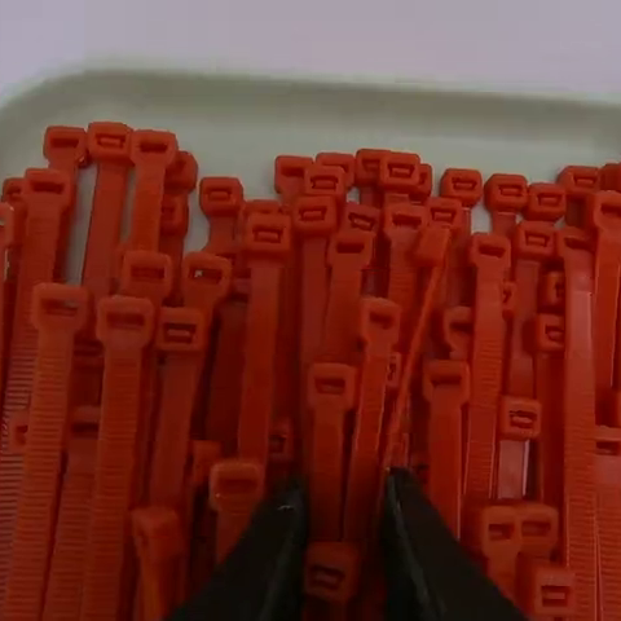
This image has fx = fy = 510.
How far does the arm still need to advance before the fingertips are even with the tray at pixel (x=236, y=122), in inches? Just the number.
2.3
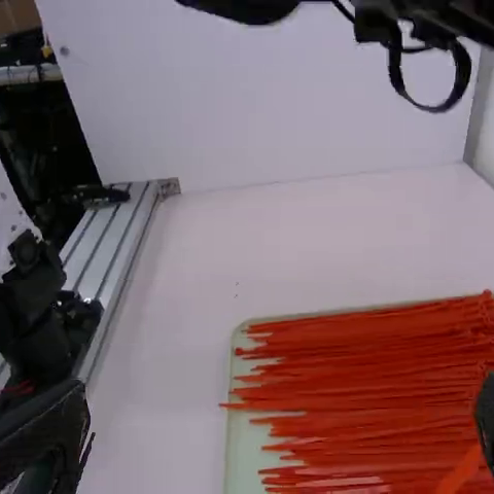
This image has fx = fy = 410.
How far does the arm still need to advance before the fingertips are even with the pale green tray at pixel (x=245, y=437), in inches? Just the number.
8.4
